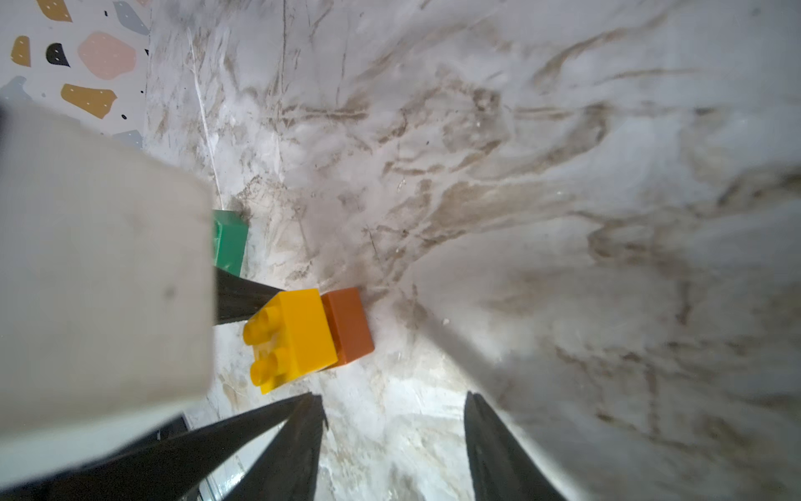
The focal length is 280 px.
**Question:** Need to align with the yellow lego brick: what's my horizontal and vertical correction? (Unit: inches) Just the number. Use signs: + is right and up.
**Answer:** -1.7, 0.5

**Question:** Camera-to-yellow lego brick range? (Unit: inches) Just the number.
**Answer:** 4.3

